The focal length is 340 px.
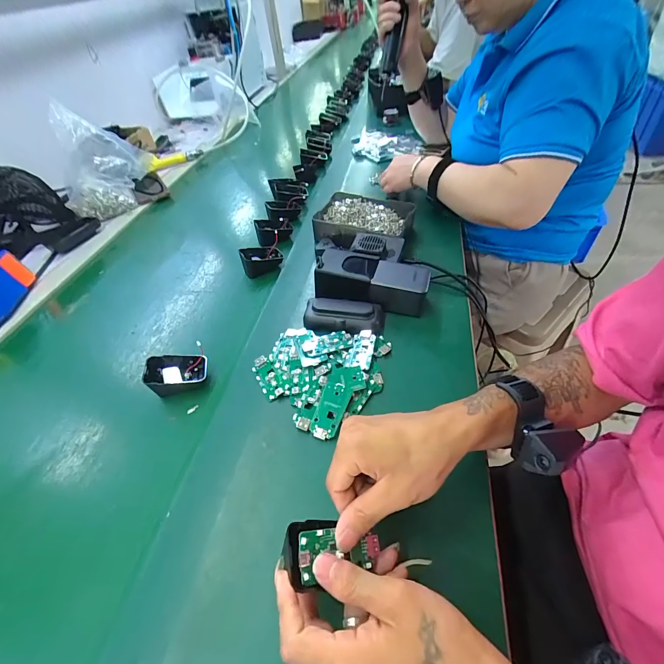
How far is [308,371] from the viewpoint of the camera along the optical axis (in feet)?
1.355

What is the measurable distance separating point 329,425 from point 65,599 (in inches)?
20.24

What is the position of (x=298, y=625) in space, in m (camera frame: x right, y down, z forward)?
(-0.021, 0.178, 0.206)

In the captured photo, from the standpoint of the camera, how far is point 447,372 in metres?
0.411

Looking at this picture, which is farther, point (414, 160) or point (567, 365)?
point (414, 160)

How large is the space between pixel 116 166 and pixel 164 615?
81.6cm

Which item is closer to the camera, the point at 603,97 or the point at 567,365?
the point at 567,365

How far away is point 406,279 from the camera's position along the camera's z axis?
1.518ft

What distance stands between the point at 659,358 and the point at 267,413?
37.3cm

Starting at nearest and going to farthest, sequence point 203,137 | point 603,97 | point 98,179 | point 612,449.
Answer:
point 612,449 < point 603,97 < point 98,179 < point 203,137

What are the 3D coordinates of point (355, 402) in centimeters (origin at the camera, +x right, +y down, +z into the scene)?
(2.7, 8.0, 38.7)

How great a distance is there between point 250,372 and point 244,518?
0.169 metres

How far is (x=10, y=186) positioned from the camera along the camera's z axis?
2.255ft

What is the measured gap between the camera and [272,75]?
5.446 feet

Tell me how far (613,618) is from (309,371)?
35.7 centimetres

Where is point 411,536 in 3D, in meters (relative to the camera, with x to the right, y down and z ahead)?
(0.069, 0.177, 0.295)

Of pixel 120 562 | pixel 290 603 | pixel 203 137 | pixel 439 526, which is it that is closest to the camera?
pixel 290 603

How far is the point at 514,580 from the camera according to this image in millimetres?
341

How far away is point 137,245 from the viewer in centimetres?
87.3

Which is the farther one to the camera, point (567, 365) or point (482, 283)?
point (482, 283)

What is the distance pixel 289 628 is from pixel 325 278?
1.237 feet

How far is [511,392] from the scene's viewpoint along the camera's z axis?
1.005ft

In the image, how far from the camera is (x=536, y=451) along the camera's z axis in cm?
27.3
